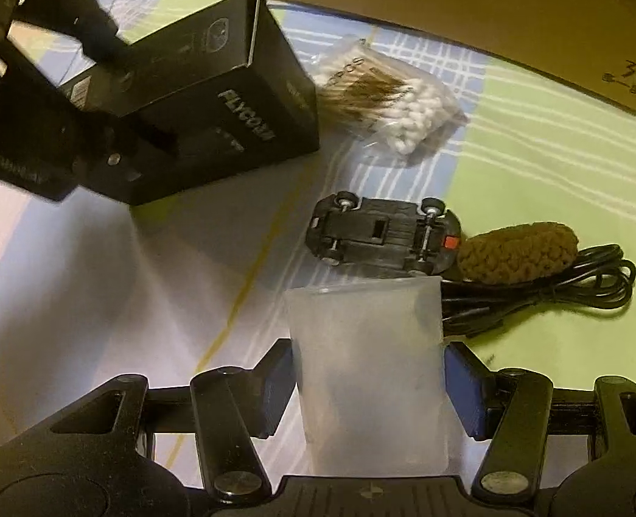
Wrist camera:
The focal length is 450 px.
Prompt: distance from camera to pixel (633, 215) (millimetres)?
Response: 171

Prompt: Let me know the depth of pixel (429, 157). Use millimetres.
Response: 214

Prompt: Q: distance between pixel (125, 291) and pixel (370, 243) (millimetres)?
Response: 145

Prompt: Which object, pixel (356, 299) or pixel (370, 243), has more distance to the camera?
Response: pixel (370, 243)

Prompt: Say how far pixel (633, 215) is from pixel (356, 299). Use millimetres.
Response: 143

